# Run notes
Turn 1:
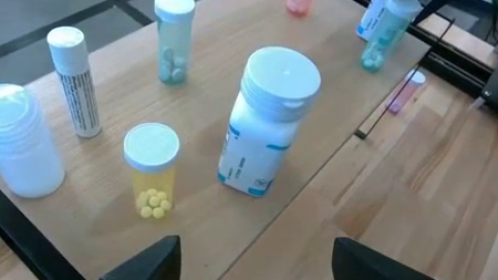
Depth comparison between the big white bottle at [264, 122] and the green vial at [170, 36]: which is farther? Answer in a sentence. Looking at the big white bottle at [264, 122] and the green vial at [170, 36], the one further back is the green vial.
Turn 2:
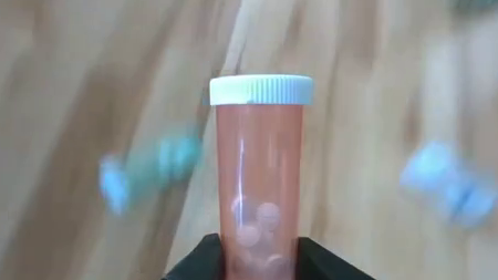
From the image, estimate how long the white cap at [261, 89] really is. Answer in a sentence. In real life, the white cap at [261, 89] is about 3cm long.
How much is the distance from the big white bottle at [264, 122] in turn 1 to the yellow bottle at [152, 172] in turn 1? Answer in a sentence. The distance of the big white bottle at [264, 122] in turn 1 from the yellow bottle at [152, 172] in turn 1 is about 6cm.
